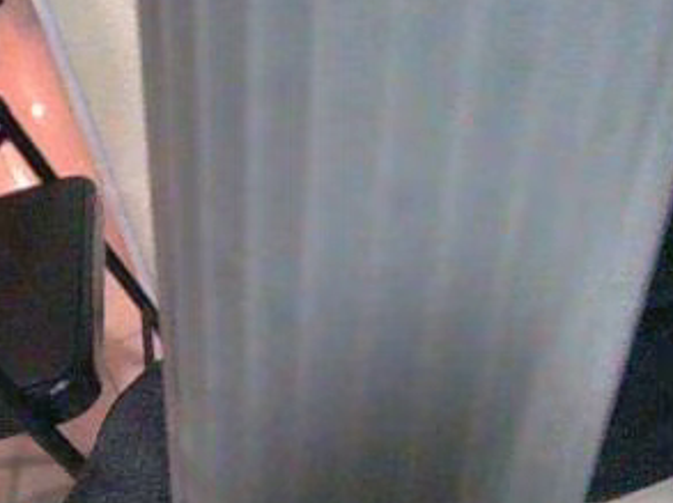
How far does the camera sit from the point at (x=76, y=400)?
28.8 inches.
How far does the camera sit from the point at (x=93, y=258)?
34.4 inches.
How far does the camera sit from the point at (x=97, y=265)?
34.4 inches.
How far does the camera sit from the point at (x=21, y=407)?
27.1 inches.
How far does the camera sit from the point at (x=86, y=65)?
48.6 inches.
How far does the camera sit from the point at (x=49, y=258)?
34.1 inches.
